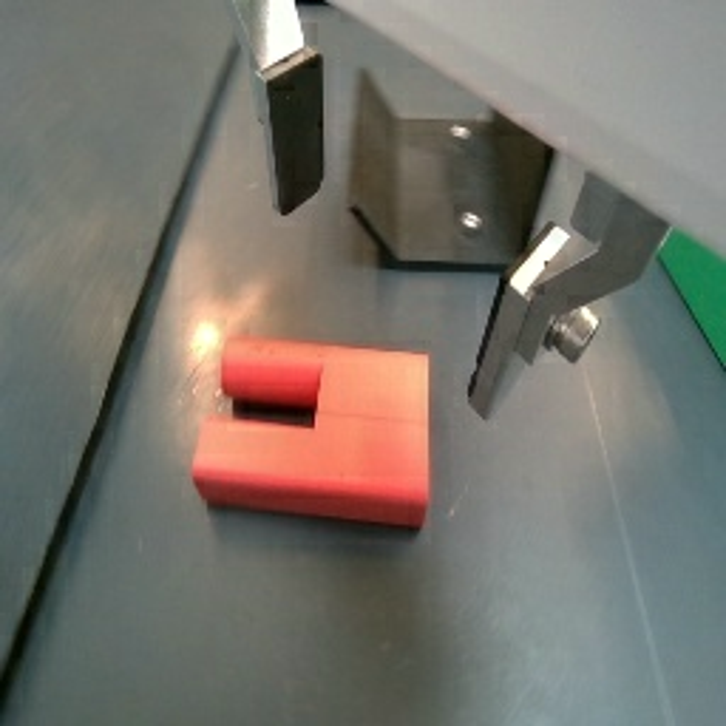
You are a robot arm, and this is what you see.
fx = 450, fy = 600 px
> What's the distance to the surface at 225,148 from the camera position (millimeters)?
The surface at 225,148 lies at roughly 338 mm from the camera.
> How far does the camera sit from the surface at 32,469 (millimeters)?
The distance from the camera to the surface at 32,469 comes out to 190 mm.
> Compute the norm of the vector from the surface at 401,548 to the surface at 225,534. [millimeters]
The distance from the surface at 401,548 to the surface at 225,534 is 78 mm.
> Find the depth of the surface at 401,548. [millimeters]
From the viewpoint of this photo, the surface at 401,548 is 195 mm away.
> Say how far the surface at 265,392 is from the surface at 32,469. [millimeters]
A straight line from the surface at 265,392 to the surface at 32,469 would be 102 mm long.
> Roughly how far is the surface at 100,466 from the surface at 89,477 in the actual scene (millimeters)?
Between the surface at 100,466 and the surface at 89,477, the distance is 6 mm.
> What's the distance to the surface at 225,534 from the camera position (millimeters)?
Looking through the camera, the surface at 225,534 is about 198 mm away.
